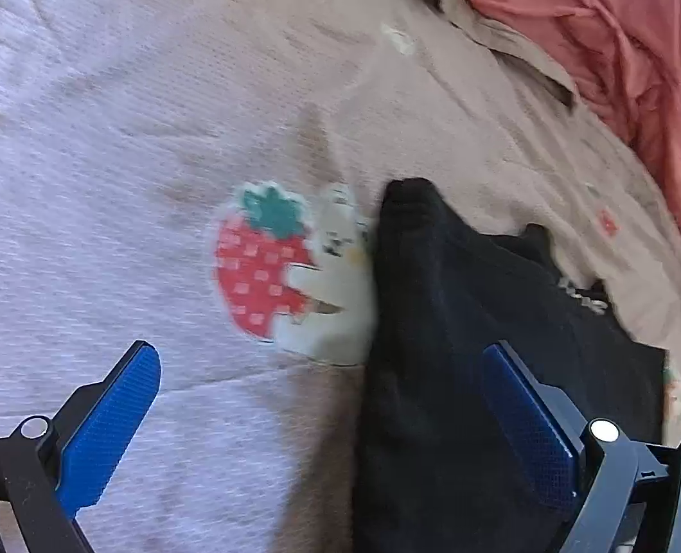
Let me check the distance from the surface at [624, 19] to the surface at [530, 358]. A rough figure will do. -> 53 centimeters
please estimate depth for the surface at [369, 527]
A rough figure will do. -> 13 centimeters
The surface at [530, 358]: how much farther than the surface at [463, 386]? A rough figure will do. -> 3 centimeters
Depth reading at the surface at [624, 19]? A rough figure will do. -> 36 centimeters
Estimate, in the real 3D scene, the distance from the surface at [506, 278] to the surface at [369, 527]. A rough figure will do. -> 15 centimeters
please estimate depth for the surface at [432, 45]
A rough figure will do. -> 30 centimeters
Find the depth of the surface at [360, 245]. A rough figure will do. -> 20 centimeters
